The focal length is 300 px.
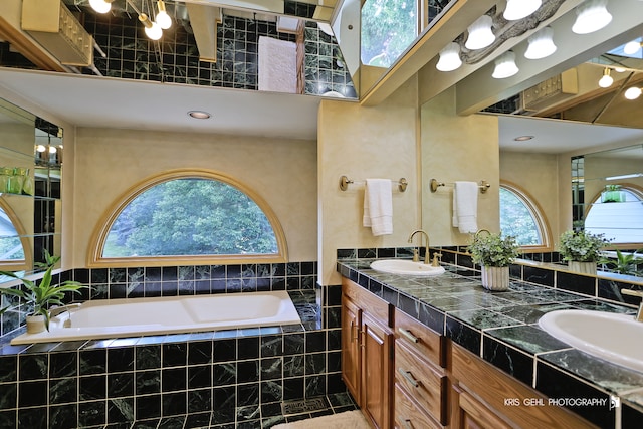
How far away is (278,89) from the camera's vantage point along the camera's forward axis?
2061 millimetres

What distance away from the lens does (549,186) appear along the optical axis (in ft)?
4.57

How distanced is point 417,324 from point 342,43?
1987 mm

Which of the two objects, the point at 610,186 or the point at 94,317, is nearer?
the point at 610,186

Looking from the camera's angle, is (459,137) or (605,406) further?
(459,137)

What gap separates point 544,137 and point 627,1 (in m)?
0.56

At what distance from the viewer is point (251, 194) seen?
301cm

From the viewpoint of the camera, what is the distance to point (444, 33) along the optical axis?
1344 mm

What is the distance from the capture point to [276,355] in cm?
202

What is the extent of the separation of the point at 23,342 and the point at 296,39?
2.70 meters

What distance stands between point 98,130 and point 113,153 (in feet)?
0.79

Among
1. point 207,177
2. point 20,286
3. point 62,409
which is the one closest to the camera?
point 62,409

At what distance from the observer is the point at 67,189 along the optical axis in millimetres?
2617

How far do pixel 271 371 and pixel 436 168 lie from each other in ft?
6.06

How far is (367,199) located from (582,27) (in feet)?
4.48

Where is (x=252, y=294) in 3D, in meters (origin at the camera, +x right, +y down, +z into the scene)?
(-0.66, 0.77, 2.85)

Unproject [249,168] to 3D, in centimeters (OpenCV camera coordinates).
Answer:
(-73, -47, 304)

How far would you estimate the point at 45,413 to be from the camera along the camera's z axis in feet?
5.78

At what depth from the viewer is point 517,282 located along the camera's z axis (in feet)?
4.87

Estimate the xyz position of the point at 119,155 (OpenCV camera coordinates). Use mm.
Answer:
(-1901, -557, 2799)

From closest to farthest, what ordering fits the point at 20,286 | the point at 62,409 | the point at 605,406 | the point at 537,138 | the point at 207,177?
the point at 605,406 < the point at 537,138 < the point at 62,409 < the point at 20,286 < the point at 207,177

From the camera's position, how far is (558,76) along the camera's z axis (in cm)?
133

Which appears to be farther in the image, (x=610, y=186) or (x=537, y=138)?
(x=537, y=138)
